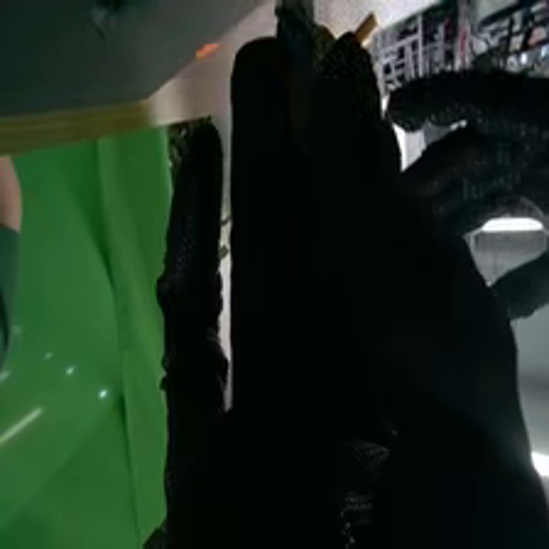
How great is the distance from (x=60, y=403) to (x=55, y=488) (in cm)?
22.1

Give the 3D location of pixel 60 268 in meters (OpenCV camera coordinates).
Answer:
(-0.844, -0.009, 1.066)

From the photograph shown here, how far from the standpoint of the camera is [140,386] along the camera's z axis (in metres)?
1.343

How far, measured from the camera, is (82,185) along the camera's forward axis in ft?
3.726

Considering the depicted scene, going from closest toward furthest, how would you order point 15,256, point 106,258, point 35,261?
point 15,256 < point 35,261 < point 106,258

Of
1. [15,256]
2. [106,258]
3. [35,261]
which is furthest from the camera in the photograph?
[106,258]

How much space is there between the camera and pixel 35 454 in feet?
3.422

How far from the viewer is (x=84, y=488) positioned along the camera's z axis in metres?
1.216

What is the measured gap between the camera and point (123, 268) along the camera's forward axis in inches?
49.89

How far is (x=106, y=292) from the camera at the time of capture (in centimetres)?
121.5

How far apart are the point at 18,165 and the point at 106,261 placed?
34.8 centimetres

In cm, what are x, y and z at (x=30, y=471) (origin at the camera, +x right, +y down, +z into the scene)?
(-92.6, 42.1, 103.3)

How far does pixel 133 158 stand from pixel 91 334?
479 mm

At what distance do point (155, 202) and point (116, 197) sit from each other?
17.1 cm

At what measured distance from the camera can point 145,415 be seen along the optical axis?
136.3 centimetres

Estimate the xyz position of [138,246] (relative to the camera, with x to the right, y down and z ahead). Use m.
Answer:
(-0.664, -0.071, 1.321)

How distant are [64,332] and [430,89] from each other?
130.2cm

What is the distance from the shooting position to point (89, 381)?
3.877 ft

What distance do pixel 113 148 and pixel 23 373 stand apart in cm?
60.1

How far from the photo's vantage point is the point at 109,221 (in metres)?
1.221

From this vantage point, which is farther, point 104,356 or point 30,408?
point 104,356

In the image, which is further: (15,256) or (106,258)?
(106,258)

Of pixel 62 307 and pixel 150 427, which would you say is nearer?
pixel 62 307
